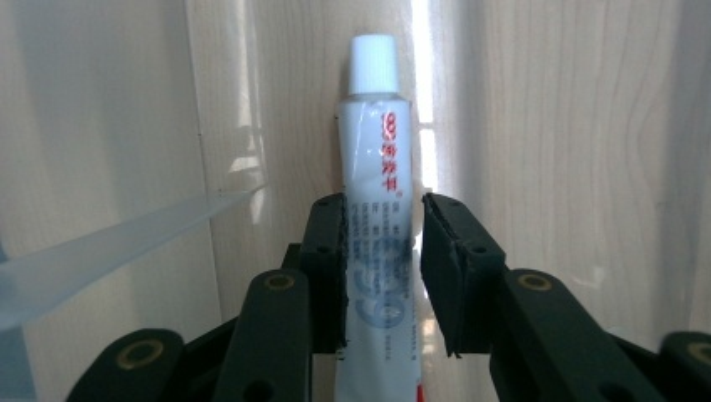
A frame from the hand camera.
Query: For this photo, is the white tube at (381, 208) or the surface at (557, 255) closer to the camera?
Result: Should be the white tube at (381, 208).
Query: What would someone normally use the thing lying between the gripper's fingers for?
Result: It looks like a squeeze tube, which normally stores a paste, cream or glue and lets you squeeze it out.
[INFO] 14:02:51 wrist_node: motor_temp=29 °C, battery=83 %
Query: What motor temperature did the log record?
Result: The log recorded a motor temperature of 29 °C.
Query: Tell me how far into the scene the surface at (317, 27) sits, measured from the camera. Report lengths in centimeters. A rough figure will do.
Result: Approximately 12 centimeters.
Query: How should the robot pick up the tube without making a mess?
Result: It should grip the tube gently around its body with the cap left on, since squeezing hard could burst it or force the contents out.
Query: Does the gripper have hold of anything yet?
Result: It doesn't appear to have a firm hold on anything, though its open fingers are on either side of a white tube, with the left one very close to it.
